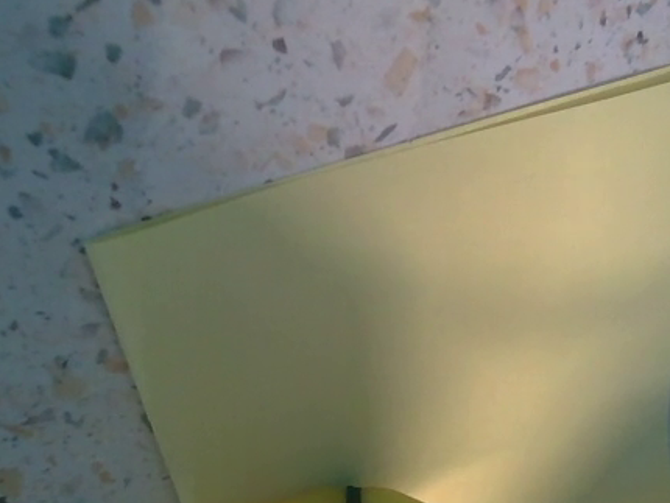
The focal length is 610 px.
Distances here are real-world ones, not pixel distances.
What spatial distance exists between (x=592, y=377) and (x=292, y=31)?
3.25 inches

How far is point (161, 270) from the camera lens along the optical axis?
0.225 feet

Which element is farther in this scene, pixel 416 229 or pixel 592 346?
pixel 592 346

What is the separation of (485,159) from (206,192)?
1.52 inches

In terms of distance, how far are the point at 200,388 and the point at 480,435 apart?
51 mm

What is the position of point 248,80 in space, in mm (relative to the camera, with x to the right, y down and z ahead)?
(-9, -18, 67)

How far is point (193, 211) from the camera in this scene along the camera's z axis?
0.225 ft

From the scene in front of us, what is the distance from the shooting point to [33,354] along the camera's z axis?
0.214 ft

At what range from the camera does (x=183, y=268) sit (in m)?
0.07

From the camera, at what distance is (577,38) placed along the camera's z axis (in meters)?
0.09

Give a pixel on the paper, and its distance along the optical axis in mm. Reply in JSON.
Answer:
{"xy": [424, 316], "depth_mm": 87}

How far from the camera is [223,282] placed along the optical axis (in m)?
0.07

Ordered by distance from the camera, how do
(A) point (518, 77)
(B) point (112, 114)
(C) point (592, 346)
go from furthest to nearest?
(C) point (592, 346)
(A) point (518, 77)
(B) point (112, 114)

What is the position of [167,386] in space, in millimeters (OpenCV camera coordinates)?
(-20, 16, 73)

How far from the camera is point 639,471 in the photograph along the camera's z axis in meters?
0.13

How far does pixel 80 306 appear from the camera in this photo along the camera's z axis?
0.216 ft

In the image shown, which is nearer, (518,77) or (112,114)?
(112,114)

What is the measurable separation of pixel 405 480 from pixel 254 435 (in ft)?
0.10
